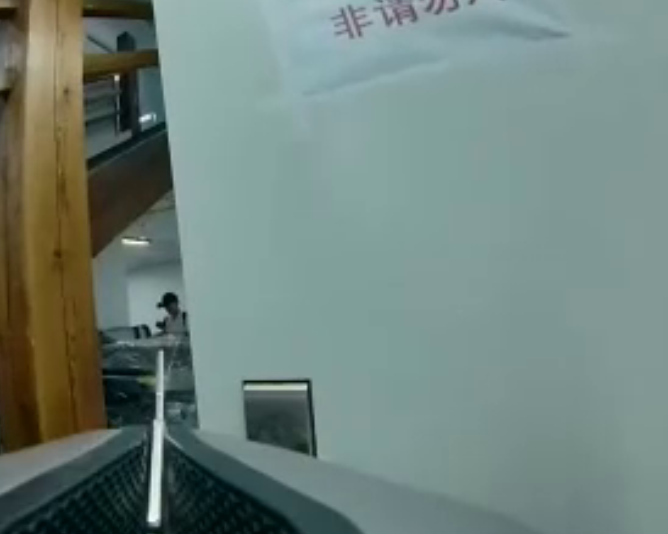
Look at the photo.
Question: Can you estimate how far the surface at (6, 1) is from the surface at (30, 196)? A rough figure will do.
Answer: roughly 48 centimetres

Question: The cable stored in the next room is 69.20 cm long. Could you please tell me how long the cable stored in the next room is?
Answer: The cable stored in the next room is 69.20 cm long.

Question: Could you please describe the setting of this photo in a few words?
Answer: Indoors, beside a large pale panel

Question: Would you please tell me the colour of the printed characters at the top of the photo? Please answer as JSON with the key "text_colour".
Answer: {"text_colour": "red"}

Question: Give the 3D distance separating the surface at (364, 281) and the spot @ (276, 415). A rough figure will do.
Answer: It's about 16 centimetres.

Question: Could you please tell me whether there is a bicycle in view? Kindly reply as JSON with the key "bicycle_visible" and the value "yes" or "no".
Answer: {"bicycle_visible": "no"}

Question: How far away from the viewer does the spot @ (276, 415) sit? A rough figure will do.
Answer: Maybe 37 centimetres.

